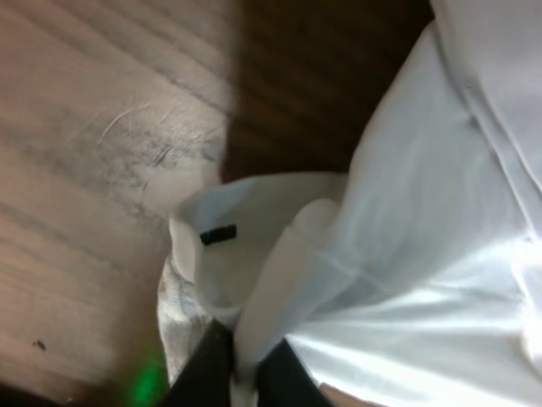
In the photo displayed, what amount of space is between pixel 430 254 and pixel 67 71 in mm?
138

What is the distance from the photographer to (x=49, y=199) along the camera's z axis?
5.26 inches

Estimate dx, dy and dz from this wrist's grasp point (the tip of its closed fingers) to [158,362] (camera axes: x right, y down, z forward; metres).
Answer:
(-0.048, 0.045, 0.083)

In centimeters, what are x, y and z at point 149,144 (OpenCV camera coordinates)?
(-4.2, -2.0, 12.3)

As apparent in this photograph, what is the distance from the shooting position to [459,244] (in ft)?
0.443

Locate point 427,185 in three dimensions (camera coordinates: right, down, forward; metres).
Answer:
(0.052, -0.006, 0.127)

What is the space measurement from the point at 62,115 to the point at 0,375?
0.528 feet

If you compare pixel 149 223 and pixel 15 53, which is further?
pixel 149 223

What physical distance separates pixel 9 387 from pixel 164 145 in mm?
177

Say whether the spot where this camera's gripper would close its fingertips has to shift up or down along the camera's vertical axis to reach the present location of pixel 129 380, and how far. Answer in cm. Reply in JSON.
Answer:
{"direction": "down", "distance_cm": 5.9}

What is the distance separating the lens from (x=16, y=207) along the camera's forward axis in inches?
5.33

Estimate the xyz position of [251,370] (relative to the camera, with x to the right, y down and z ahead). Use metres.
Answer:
(-0.004, 0.033, 0.072)

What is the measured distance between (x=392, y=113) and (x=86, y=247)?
12.5 cm

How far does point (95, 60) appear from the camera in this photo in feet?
0.359

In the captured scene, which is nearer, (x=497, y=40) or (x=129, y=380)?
(x=497, y=40)

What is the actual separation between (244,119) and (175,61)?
2.8 cm

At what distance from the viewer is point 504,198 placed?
0.129 metres

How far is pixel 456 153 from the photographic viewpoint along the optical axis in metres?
0.124

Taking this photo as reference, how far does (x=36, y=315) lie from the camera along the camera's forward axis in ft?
0.540

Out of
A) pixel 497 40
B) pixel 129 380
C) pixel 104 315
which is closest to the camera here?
pixel 497 40

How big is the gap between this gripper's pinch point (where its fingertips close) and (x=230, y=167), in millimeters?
57

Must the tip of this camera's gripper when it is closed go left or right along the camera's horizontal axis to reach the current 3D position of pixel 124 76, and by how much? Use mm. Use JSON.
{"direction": "left", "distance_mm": 38}

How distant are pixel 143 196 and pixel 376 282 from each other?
0.090 meters

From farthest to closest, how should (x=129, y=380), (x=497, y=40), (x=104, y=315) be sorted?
(x=129, y=380), (x=104, y=315), (x=497, y=40)

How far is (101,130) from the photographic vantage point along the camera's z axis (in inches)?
4.74

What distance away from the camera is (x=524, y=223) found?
0.436 ft
